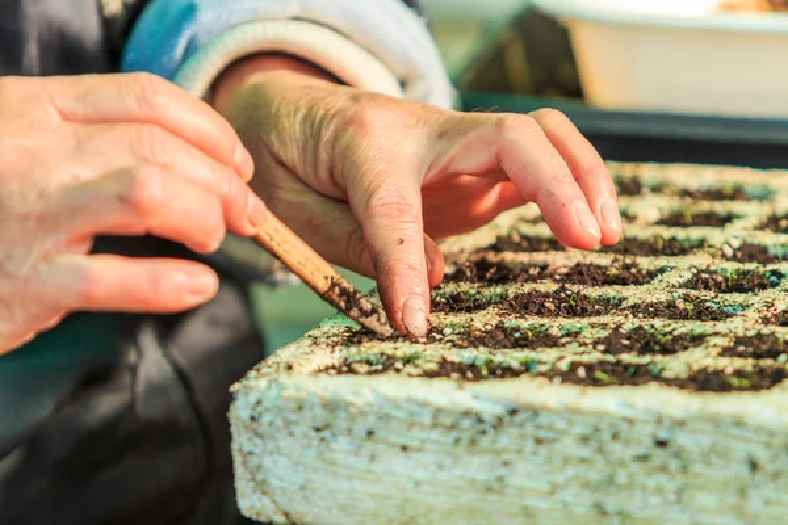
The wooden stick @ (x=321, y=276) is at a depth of 48.9 cm.
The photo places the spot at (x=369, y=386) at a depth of 42.2 cm.
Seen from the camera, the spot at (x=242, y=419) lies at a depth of 43.3 cm.
